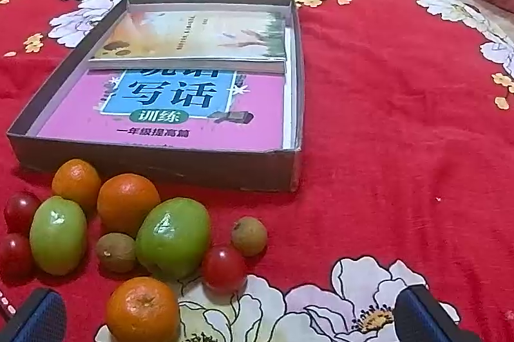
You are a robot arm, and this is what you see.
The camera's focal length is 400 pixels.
1. From the viewpoint of someone looking out from the camera, is the green apple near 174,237 on their left or right?
Left
2. As the camera sees it, on which side, right or left, is the pink book free to be touched without a sideways swipe also catching the red fruit near 224,269?
Left
3. Rebuilding this photo as paper cutout layers, should the green apple be placed in front of the pink book?
Yes
4. Suppose someone stood far beyond both objects, looking straight back toward the camera. Which would be nearer to them, the pink book or the red fruit near 224,269?
The pink book
5. From which side should air be blown at the green apple to move it toward the photo's middle, left or right?
Left
